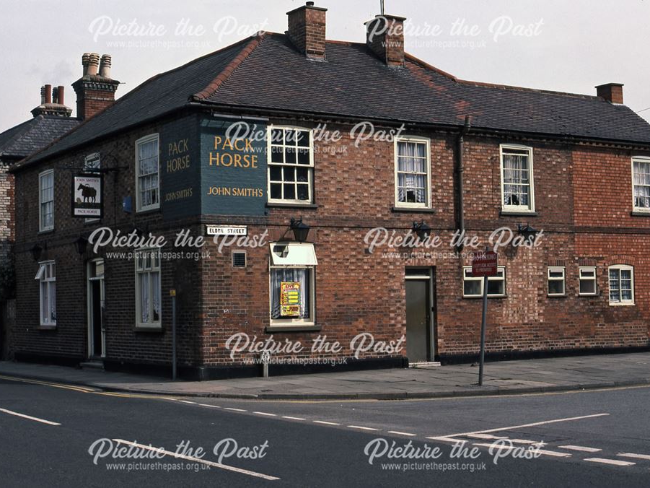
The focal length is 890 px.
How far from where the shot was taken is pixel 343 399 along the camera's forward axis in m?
17.7

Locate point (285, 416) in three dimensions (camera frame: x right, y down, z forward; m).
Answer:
(-0.66, 2.87, 14.84)

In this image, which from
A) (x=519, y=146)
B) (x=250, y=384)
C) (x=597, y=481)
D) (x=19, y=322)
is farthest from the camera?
(x=19, y=322)

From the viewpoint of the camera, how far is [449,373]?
856 inches

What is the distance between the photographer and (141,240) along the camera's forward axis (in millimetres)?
23596

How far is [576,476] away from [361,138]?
1505 centimetres

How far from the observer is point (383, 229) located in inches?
923

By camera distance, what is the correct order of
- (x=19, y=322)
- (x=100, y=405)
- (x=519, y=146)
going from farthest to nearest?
(x=19, y=322)
(x=519, y=146)
(x=100, y=405)

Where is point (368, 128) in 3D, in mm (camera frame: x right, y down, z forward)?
(1139, -3027, 23449)

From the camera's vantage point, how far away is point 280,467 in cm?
990

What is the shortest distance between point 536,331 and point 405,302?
4.49m

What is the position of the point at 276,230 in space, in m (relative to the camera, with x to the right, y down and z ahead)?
(-1.19, -0.33, 21.96)

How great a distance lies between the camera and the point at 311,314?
73.5 ft

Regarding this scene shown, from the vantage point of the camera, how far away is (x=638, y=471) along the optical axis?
9.59m

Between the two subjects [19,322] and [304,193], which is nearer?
[304,193]

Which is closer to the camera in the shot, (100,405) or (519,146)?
(100,405)

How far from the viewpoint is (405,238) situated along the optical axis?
23.8 m

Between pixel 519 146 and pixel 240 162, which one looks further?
pixel 519 146

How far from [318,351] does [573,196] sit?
9.81 metres

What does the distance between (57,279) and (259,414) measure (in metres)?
15.4

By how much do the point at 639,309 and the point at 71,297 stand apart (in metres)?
17.7

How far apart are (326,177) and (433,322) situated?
5.01 meters

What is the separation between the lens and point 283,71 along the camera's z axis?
24.1 meters
